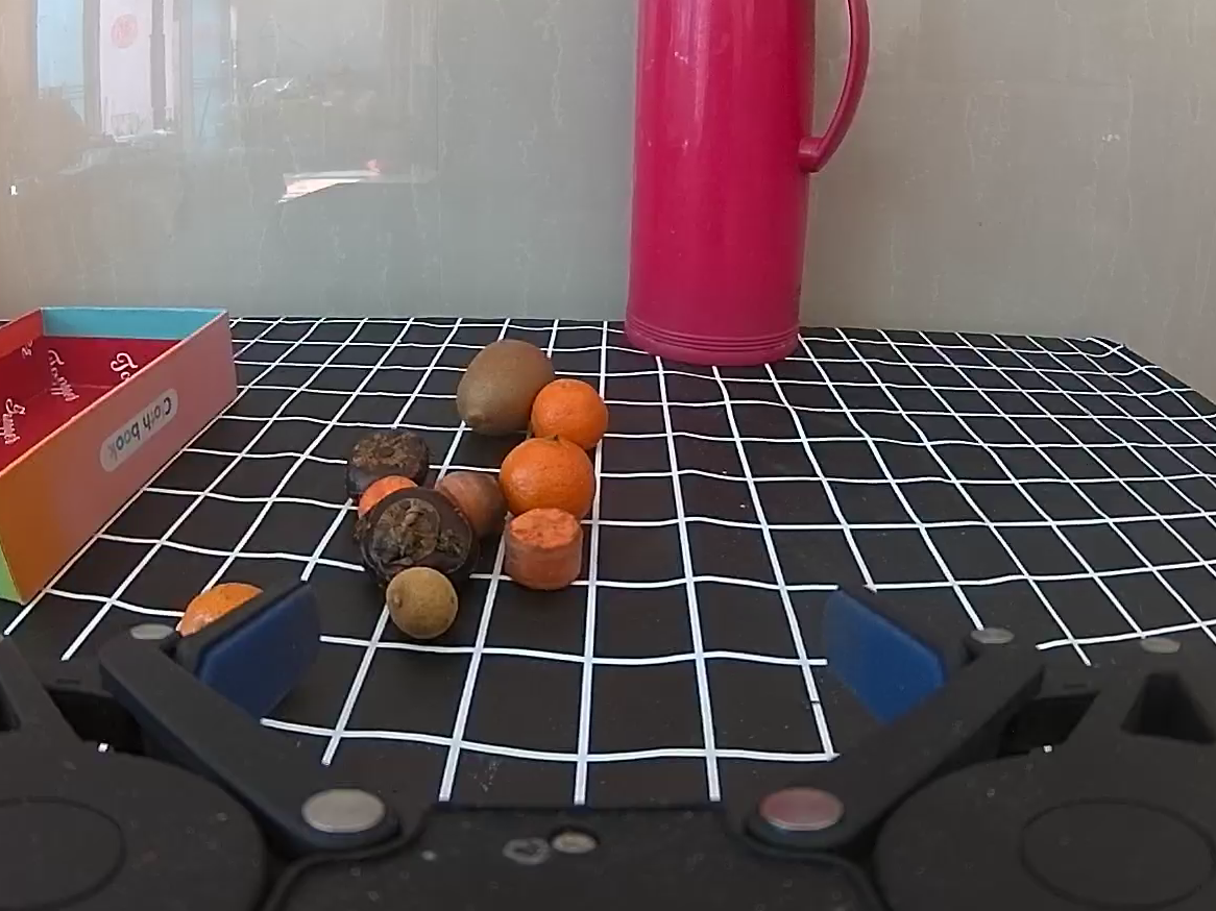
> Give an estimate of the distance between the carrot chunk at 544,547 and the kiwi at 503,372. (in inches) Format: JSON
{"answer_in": 5.6}
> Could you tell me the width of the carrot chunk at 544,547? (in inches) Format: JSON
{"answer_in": 1.2}
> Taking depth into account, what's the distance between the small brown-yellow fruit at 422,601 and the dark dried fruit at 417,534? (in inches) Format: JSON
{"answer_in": 1.3}
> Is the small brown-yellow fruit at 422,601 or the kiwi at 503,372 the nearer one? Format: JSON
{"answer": "small brown-yellow fruit"}
